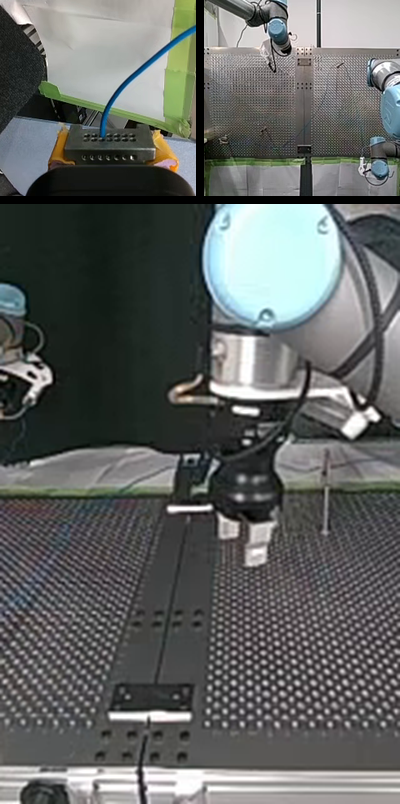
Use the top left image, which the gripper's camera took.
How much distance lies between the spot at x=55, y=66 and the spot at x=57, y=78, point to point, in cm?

approx. 3.0 centimeters

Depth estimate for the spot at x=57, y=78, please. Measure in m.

approx. 0.525 meters

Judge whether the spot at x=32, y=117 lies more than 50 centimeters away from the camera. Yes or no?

yes

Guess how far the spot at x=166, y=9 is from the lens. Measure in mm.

approx. 297 millimeters

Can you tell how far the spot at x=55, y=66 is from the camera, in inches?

approx. 19.9 inches

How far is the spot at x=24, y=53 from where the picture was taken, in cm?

approx. 48.1 centimeters

